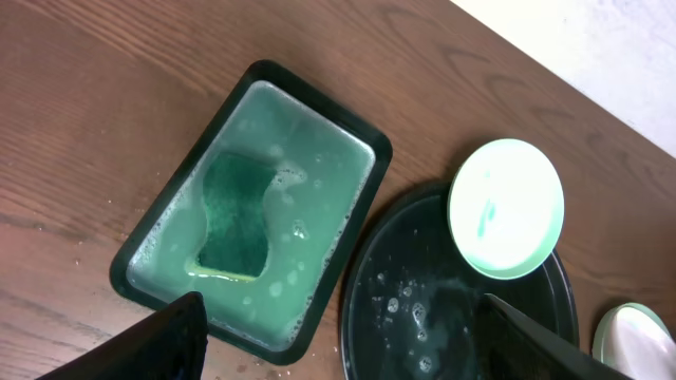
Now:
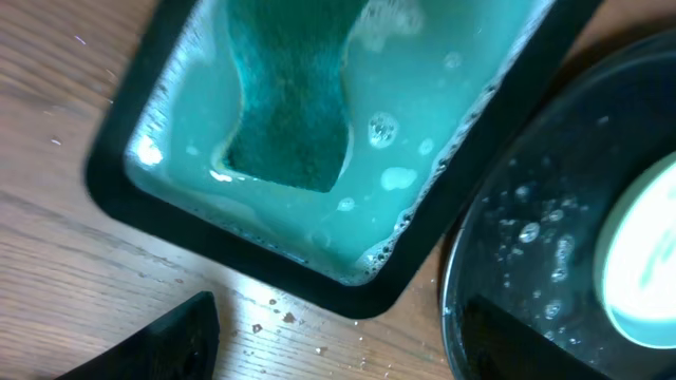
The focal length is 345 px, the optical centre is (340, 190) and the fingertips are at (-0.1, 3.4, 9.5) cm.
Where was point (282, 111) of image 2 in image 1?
[231, 230]
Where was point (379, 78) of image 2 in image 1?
[285, 214]
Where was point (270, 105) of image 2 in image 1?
[224, 227]
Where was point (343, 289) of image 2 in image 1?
[271, 352]
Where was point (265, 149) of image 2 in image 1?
[220, 252]
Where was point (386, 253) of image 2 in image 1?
[299, 324]
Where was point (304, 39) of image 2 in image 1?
[243, 194]
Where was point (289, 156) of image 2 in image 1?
[235, 256]
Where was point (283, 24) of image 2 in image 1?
[232, 187]
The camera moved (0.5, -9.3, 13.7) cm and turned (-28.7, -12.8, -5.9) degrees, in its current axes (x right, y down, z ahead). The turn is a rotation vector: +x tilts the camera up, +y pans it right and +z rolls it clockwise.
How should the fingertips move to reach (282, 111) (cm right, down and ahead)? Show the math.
Same point in image 1: (231, 230)
Lens distortion: small
With the camera's turn undone = (231, 230) rotated by (28.7, 12.8, 5.9) degrees = (313, 44)
Shift in y = 44 - 111 = -67 px
Pixels from centre = 44 - 190 = -146 px
Depth = (focal length * move down - pixels from centre * move ahead) / shift = (345 * (-9.3) - (-146) * 13.7) / (-67) = (-3208.5 - (-2000.2)) / (-67) = -1208.3 / (-67) = 18.0 cm
Right of the camera = (x - centre x) * depth / focal length = (282 - 340) * 18.0 / 345 = -3.0 cm
Down from the camera = (y - centre y) * depth / focal length = (111 - 190) * 18.0 / 345 = -4.1 cm
Offset = (right, down, depth) - fingertips = (-3.0, -4.1, 18.0) - (-0.1, 3.4, 9.5) = (-2.9, -7.5, 8.5) cm
Between the fingers? no
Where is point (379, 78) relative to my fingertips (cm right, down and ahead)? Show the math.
Same point in image 1: (285, 214)
Lens distortion: small
With the camera's turn undone = (285, 214) rotated by (28.7, 12.8, 5.9) degrees = (370, 29)
Shift in y = 29 - 78 = -49 px
Pixels from centre = 29 - 190 = -161 px
Depth = (focal length * move down - pixels from centre * move ahead) / shift = (345 * (-9.3) - (-161) * 13.7) / (-49) = (-3208.5 - (-2205.7)) / (-49) = -1002.8 / (-49) = 20.5 cm
Right of the camera = (x - centre x) * depth / focal length = (379 - 340) * 20.5 / 345 = 2.3 cm
Down from the camera = (y - centre y) * depth / focal length = (78 - 190) * 20.5 / 345 = -6.7 cm
Offset = (right, down, depth) - fingertips = (2.3, -6.7, 20.5) - (-0.1, 3.4, 9.5) = (2.4, -10.1, 11.0) cm
Between the fingers? no
